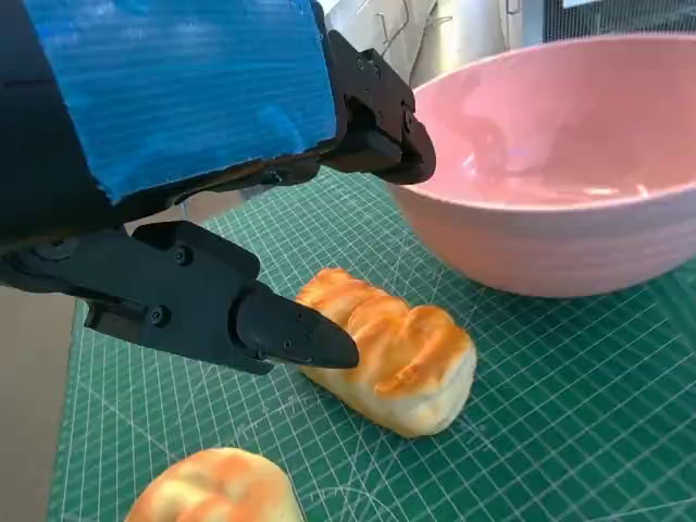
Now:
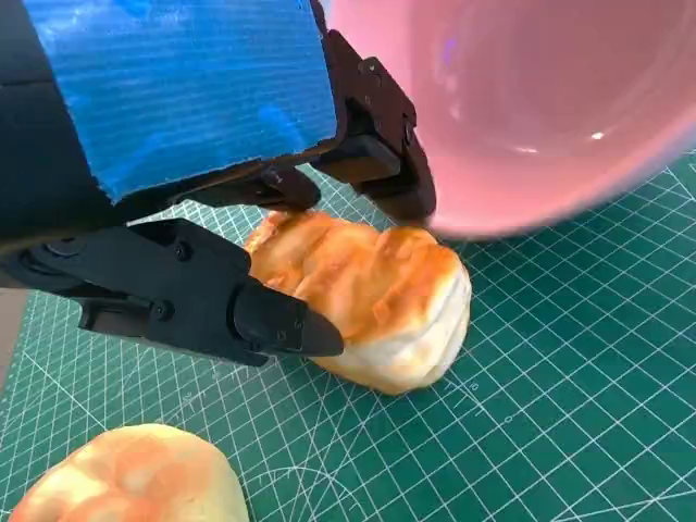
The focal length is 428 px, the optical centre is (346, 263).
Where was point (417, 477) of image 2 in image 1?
[439, 497]
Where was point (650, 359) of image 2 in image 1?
[613, 413]
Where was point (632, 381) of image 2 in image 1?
[600, 428]
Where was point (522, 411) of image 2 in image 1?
[520, 448]
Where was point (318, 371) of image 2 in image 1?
[351, 411]
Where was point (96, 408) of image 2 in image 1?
[156, 434]
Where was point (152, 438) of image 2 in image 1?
[238, 458]
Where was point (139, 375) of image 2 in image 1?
[194, 407]
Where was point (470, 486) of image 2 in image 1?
[481, 504]
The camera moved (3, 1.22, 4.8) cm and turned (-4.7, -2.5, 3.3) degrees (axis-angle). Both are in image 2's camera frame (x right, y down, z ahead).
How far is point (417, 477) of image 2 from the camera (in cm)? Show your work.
Match in image 1: (439, 497)
Lens distortion: small
With the camera's turn undone = (439, 497) rotated by (4.7, 2.5, -3.3) degrees = (467, 450)
Shift in x = 467 - 417 = 50 px
Pixels from centre = 467 - 346 = 121 px
Depth = (focal length * move right - pixels from centre * move ahead) / shift = (428 * 3 - 121 * 4.8) / 50 = (1284 - 580.8) / 50 = 703.2 / 50 = 14.1 cm
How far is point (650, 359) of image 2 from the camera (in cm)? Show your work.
Match in image 1: (613, 413)
Lens distortion: small
With the camera's turn undone = (613, 413) rotated by (4.7, 2.5, -3.3) degrees = (640, 362)
Shift in x = 640 - 650 = -10 px
Pixels from centre = 640 - 346 = 294 px
Depth = (focal length * move right - pixels from centre * move ahead) / shift = (428 * 3 - 294 * 4.8) / (-10) = (1284 - 1411.2) / (-10) = -127.2 / (-10) = 12.7 cm
